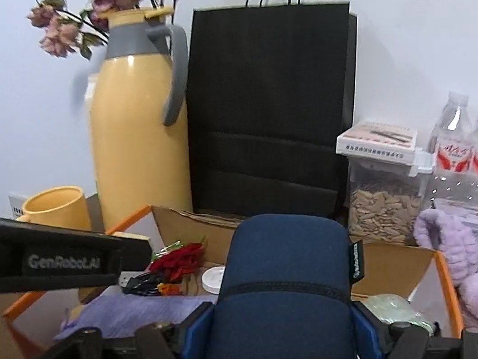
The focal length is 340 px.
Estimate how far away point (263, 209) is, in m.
0.527
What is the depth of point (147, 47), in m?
0.358
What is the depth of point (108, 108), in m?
0.367
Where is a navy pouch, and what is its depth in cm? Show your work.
Pixel: (286, 301)
Endpoints: (215, 309), (351, 306)
Apparent size = √((351 − 215)² + (309 − 306)²) = 136 px
True size ≈ 5.1 cm
Depth = focal length × true size / apparent size = 340 × 5.1 / 136 = 12.7 cm
